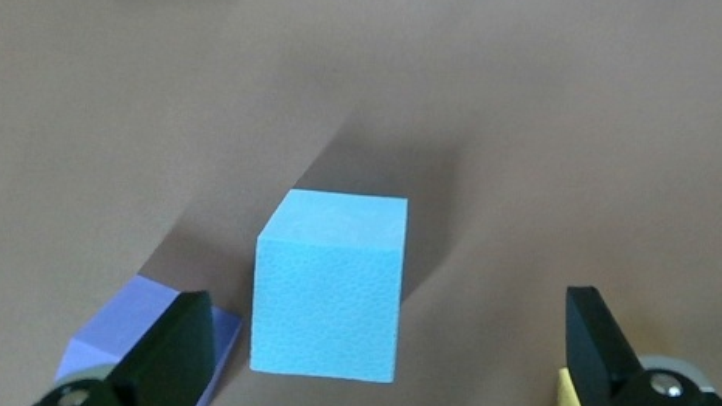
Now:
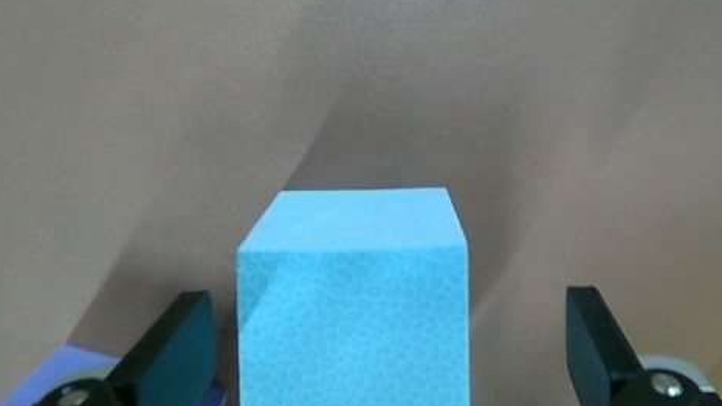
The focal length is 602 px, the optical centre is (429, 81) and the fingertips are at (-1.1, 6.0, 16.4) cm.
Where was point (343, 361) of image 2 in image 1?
[317, 312]
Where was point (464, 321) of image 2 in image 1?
[396, 297]
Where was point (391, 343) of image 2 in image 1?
[348, 305]
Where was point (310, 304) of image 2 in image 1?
[300, 275]
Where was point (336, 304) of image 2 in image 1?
[315, 277]
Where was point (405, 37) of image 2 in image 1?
[393, 84]
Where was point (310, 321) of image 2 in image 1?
[299, 285]
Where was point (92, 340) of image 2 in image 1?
[156, 273]
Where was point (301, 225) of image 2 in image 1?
[300, 221]
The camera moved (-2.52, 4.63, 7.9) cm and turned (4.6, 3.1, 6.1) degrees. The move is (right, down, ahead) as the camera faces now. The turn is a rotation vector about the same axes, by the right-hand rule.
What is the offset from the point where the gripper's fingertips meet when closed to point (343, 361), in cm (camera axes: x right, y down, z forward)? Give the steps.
Match in image 1: (317, 312)
Lens distortion: small
Without the rotation = (317, 312) rotated by (-4.6, -3.1, -6.1) degrees = (307, 385)
Shift in x = 307 - 343 = -36 px
Pixels from centre = 307 - 429 = -122 px
Depth = (focal length · move right - pixels from centre · move ahead) / shift = (602 · (-2.52) - (-122) · 7.9) / (-36) = (-1517.04 - (-963.8)) / (-36) = -553.24 / (-36) = 15.4 cm
Right of the camera = (x - centre x) · depth / focal length = (343 - 429) · 15.4 / 602 = -2.2 cm
Down from the camera = (y - centre y) · depth / focal length = (361 - 81) · 15.4 / 602 = 7.2 cm
From the fingertips = (right, down, depth) - fingertips = (-2.2, 7.2, 15.4) - (-1.1, 6.0, 16.4) = (-1.1, 1.2, -1.0) cm
Between the fingers? maybe
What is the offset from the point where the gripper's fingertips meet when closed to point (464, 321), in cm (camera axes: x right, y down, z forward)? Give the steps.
Match in image 1: (396, 297)
Lens distortion: small
Without the rotation = (396, 297) rotated by (-4.6, -3.1, -6.1) degrees = (388, 358)
Shift in x = 388 - 464 = -76 px
Pixels from centre = 388 - 429 = -41 px
Depth = (focal length · move right - pixels from centre · move ahead) / shift = (602 · (-2.52) - (-41) · 7.9) / (-76) = (-1517.04 - (-323.9)) / (-76) = -1193.14 / (-76) = 15.7 cm
Right of the camera = (x - centre x) · depth / focal length = (464 - 429) · 15.7 / 602 = 0.9 cm
Down from the camera = (y - centre y) · depth / focal length = (321 - 81) · 15.7 / 602 = 6.3 cm
From the fingertips = (right, down, depth) - fingertips = (0.9, 6.3, 15.7) - (-1.1, 6.0, 16.4) = (2.0, 0.3, -0.7) cm
Between the fingers? yes
